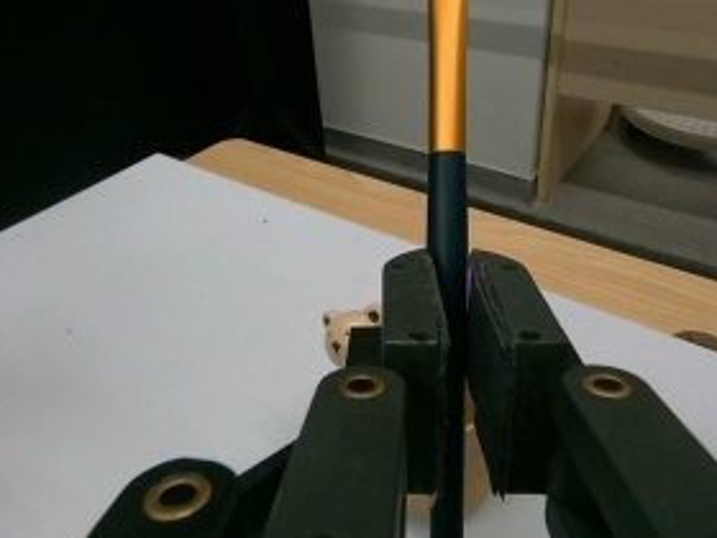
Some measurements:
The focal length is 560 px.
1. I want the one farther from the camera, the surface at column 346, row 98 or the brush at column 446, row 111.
The surface at column 346, row 98.
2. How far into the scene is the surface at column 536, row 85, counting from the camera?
1.34 m.
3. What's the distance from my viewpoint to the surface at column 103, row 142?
1.33 m.
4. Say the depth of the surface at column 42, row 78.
1.18 m.
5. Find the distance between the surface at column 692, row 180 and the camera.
1.57 m.
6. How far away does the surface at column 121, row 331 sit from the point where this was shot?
0.40 m.
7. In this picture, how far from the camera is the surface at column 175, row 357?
0.37 m.
